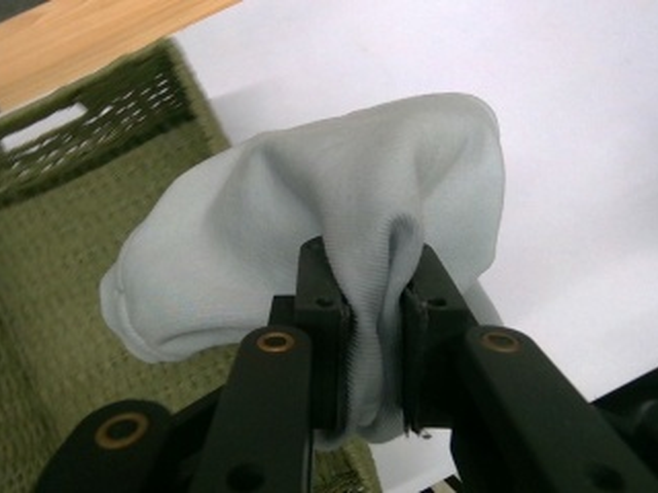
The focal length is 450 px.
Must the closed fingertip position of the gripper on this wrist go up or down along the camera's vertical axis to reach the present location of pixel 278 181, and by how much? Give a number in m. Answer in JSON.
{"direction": "up", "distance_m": 0.027}

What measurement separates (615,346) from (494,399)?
455 mm

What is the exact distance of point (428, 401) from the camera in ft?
0.272

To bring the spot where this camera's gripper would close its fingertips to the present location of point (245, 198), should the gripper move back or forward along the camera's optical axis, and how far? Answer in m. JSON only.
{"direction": "forward", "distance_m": 0.033}

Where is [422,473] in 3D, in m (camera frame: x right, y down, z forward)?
(0.087, 0.212, 0.417)

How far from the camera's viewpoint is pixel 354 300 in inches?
3.53

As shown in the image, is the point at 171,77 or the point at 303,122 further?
the point at 303,122

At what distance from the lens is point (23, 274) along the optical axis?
1.313 ft

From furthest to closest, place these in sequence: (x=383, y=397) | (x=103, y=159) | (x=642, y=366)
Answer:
(x=642, y=366) > (x=103, y=159) > (x=383, y=397)

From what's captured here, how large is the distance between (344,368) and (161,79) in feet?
1.075

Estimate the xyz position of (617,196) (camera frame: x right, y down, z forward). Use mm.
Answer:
(282, -49, 441)

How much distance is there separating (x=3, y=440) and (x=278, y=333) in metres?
0.380

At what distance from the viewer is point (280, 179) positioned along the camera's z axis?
0.135 m

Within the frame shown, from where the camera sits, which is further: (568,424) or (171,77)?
(171,77)

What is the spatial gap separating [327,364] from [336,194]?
0.037m

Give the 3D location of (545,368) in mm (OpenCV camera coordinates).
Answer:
(32, 18, 66)

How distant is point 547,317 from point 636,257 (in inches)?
4.17

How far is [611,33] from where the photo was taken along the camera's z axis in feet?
1.471

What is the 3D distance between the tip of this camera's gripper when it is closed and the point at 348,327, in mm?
26

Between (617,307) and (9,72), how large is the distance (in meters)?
0.639

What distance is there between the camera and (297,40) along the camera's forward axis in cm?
43.2

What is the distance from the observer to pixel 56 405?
1.300 feet

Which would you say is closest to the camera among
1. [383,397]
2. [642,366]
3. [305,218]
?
[383,397]

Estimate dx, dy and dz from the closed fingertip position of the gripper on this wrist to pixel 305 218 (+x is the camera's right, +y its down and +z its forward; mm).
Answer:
(-13, -16, 15)

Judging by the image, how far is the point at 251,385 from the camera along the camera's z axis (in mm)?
63

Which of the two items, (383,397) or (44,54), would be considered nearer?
(383,397)

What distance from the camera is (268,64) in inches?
16.89
